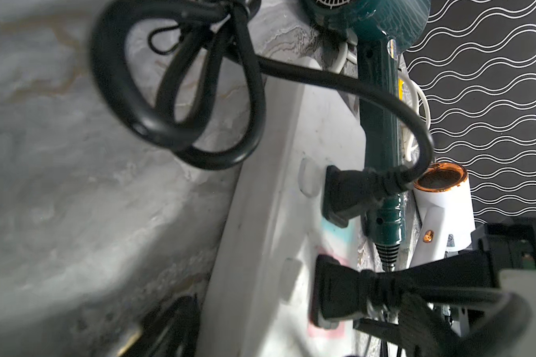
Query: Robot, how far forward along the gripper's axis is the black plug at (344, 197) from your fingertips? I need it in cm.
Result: approx. 4.7 centimeters
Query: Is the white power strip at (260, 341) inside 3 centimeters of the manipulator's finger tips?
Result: yes
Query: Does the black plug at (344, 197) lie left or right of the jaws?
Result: right
